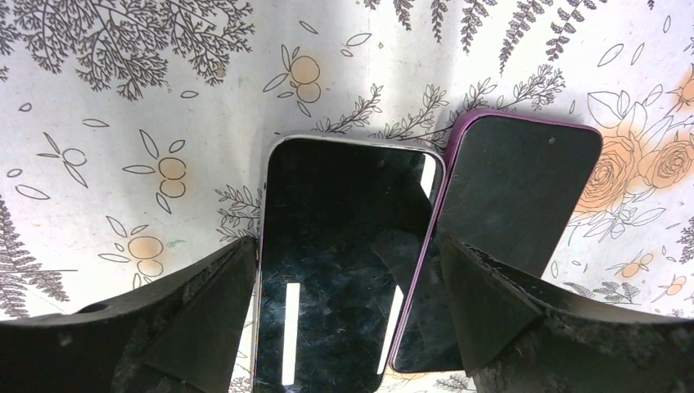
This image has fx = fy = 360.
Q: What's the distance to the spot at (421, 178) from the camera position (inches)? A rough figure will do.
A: 6 in.
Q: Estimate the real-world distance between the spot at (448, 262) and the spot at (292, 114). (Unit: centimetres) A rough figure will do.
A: 8 cm.
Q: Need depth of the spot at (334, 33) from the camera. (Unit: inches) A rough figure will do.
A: 5 in.
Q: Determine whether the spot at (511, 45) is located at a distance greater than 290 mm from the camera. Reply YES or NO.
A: NO.
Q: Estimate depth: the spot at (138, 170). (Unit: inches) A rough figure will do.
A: 5 in.
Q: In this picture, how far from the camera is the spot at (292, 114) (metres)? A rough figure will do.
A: 0.13 m.
